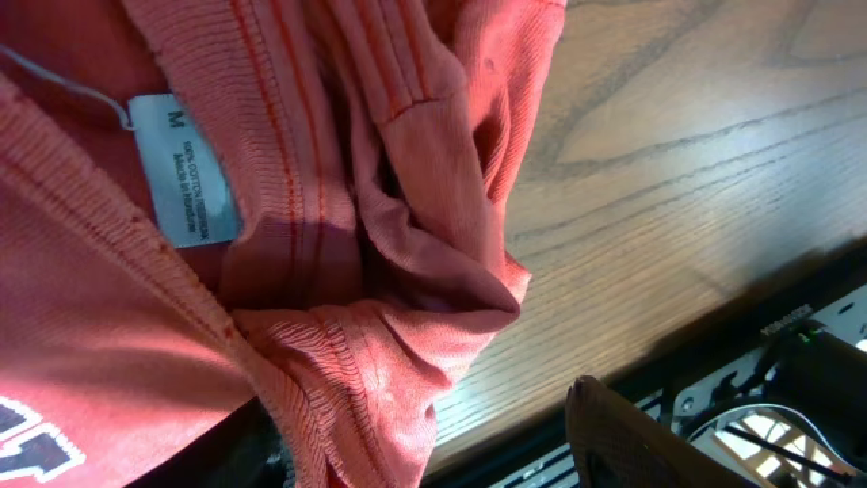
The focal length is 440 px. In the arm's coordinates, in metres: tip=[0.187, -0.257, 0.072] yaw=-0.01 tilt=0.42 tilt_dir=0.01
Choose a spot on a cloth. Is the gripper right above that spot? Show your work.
Cloth: pixel (359, 100)
Spot straight below the gripper: (413, 368)
Offset right in the image ≈ -0.006 m
Offset up in the image ≈ 0.059 m
Image right, in the arm's axes = (cos(yaw), sin(yaw)) = (cos(-0.01), sin(-0.01)) = (1.000, -0.010)
Image up, in the arm's axes = (-sin(yaw), cos(yaw)) = (0.010, 1.000)
Move = offset right × image right + offset up × image up = -0.006 × (1.000, -0.010) + 0.059 × (0.010, 1.000) = (-0.005, 0.059) m
Target = tip + move = (0.187, -0.257) + (-0.005, 0.059) = (0.182, -0.198) m
Distance to move = √((-0.005)² + 0.059²) = 0.059 m
Lined up (within 0.02 m)? 0.059 ≥ 0.02, so no
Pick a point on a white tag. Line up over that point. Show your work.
White tag: pixel (194, 202)
Spot straight below the gripper: (413, 368)
Offset right in the image ≈ -0.040 m
Offset up in the image ≈ 0.038 m
Image right, in the arm's axes = (cos(yaw), sin(yaw)) = (cos(-0.01), sin(-0.01)) = (1.000, -0.010)
Image up, in the arm's axes = (-sin(yaw), cos(yaw)) = (0.010, 1.000)
Move = offset right × image right + offset up × image up = -0.040 × (1.000, -0.010) + 0.038 × (0.010, 1.000) = (-0.040, 0.038) m
Target = tip + move = (0.187, -0.257) + (-0.040, 0.038) = (0.147, -0.219) m
Distance to move = √((-0.040)² + 0.038²) = 0.055 m
Lined up to begin with (within 0.02 m)? 0.055 ≥ 0.02, so no
